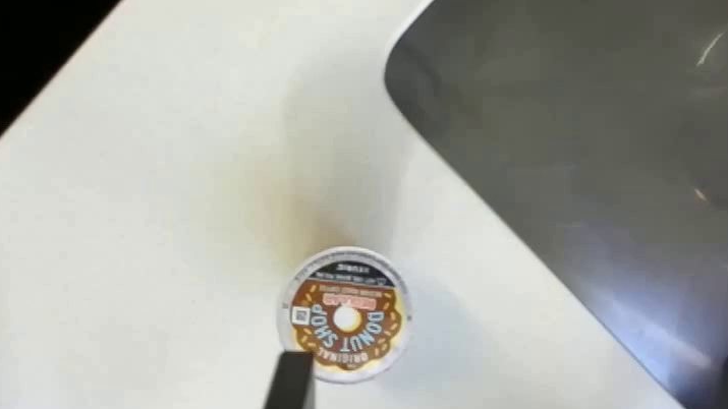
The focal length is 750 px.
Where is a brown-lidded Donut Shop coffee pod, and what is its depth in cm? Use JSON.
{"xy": [343, 303], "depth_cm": 25.8}
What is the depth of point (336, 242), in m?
0.301
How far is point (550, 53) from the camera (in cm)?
45.7
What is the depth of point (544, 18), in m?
0.452
